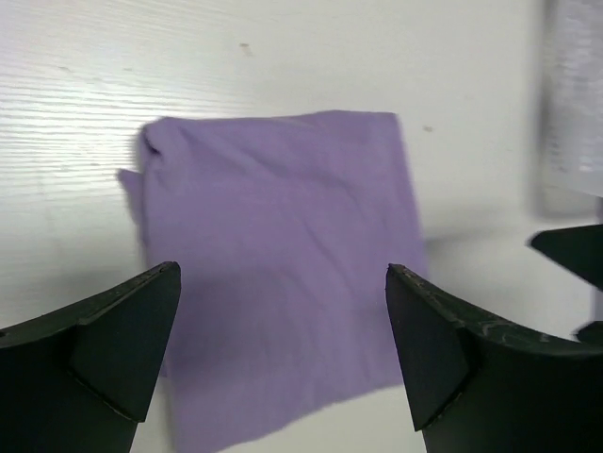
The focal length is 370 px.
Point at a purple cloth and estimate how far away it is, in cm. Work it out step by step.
Position in the image: (284, 216)
Opposite edges: (252, 119), (314, 411)
Size in the image = √((314 − 252)² + (411 − 119)²) = 299 px
Actual size ≈ 26.3 cm
Depth = focal length × actual size ÷ size in the image = 370 × 26.3 ÷ 299 = 32.5 cm
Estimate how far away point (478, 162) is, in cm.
42.4
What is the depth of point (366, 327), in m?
0.366
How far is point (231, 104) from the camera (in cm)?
28.1
